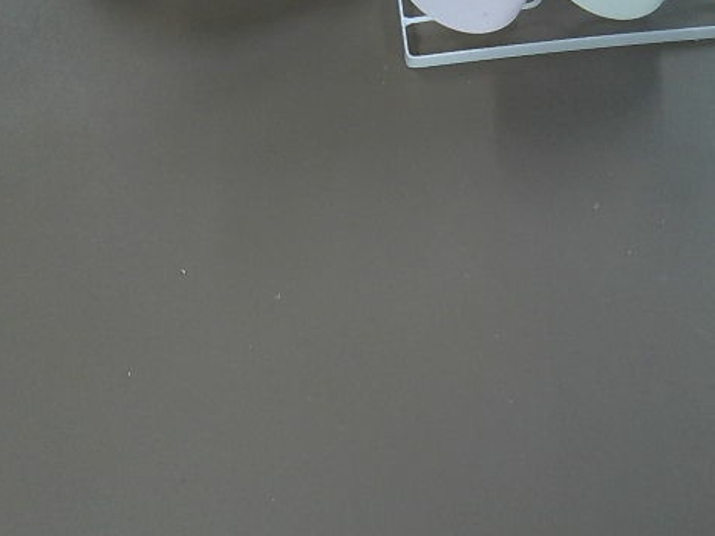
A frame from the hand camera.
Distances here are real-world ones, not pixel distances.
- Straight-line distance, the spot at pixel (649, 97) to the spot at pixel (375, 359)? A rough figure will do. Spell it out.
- Twenty-three centimetres
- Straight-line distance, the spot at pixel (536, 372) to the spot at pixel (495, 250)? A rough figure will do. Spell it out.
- Eight centimetres
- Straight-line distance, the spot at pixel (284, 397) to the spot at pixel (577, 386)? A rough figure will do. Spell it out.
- Seventeen centimetres
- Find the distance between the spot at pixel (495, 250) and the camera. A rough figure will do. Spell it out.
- Forty-two centimetres
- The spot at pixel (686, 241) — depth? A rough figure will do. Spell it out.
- Forty-two centimetres
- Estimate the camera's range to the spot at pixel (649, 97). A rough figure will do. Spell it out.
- Forty-three centimetres
